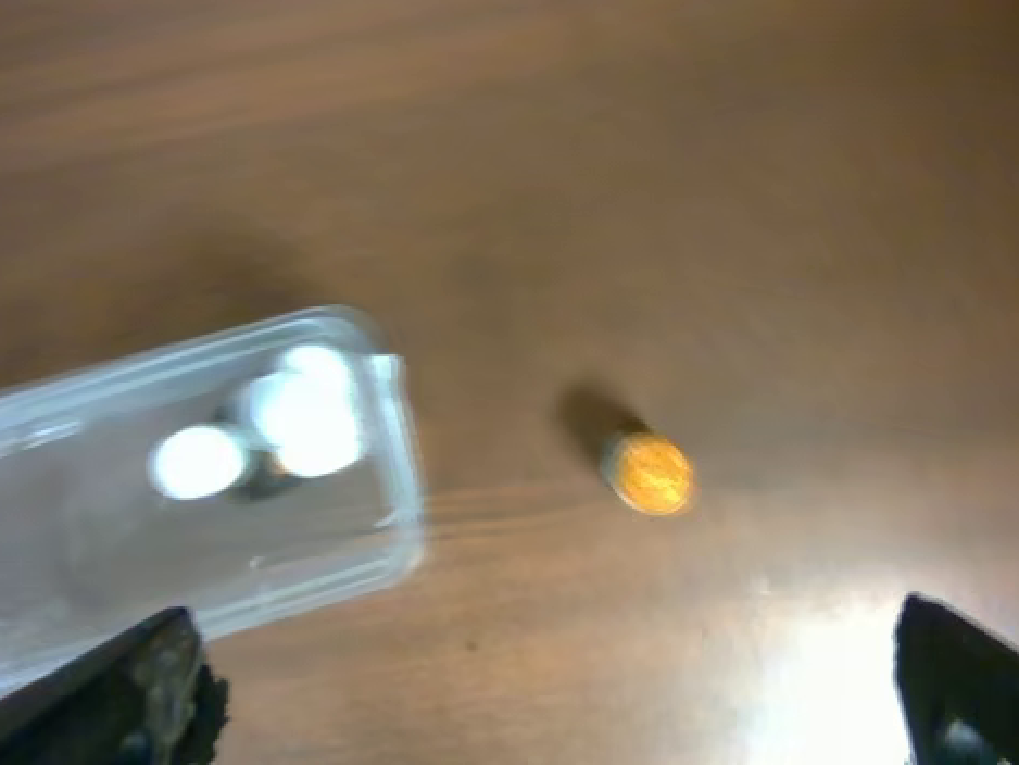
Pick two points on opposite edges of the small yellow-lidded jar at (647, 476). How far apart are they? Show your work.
True size ≈ 4.0 cm
Edges: (624, 500), (677, 446)
Size in pixels = √((677 − 624)² + (500 − 446)²) = 76 px
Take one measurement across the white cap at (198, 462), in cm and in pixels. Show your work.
True size ≈ 2.9 cm
Edges: (188, 429), (209, 493)
Size in pixels = √((209 − 188)² + (493 − 429)²) = 67 px
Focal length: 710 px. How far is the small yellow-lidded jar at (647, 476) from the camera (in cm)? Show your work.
Depth = focal length × true size ÷ size in pixels = 710 × 4.0 ÷ 76 = 37.4 cm
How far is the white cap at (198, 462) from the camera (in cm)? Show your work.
Depth = focal length × true size ÷ size in pixels = 710 × 2.9 ÷ 67 = 30.7 cm
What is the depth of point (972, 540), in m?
0.42
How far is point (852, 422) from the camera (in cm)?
42.2
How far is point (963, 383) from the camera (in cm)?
42.3
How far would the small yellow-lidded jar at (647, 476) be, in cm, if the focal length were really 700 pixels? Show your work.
Depth = focal length × true size ÷ size in pixels = 700 × 4.0 ÷ 76 = 36.8 cm
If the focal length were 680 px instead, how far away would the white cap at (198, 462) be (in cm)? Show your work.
Depth = focal length × true size ÷ size in pixels = 680 × 2.9 ÷ 67 = 29.4 cm
